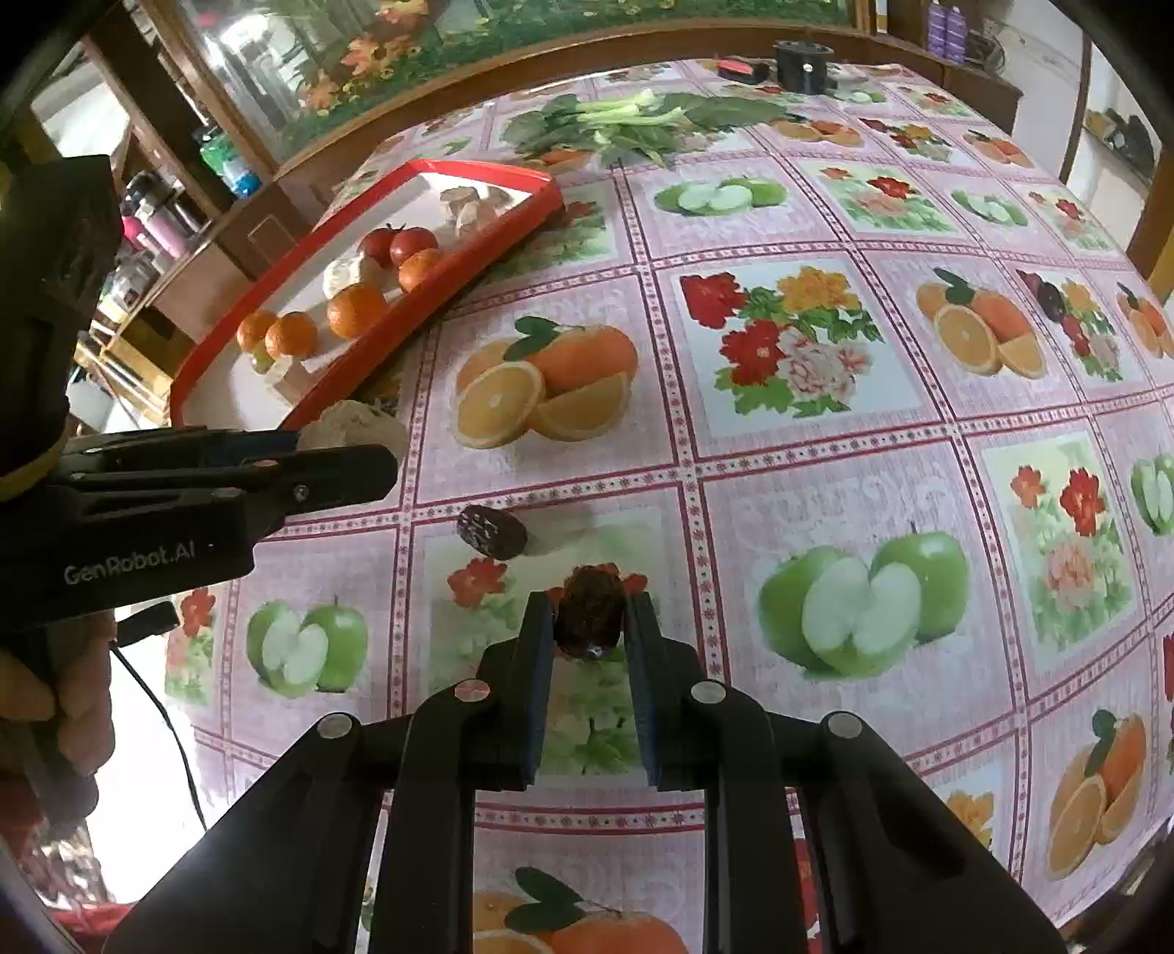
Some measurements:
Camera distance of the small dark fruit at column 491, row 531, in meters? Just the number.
0.159

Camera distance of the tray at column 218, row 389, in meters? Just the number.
0.265

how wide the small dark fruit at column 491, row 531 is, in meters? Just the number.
0.017

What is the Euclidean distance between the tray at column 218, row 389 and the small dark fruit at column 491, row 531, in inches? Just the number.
11.6

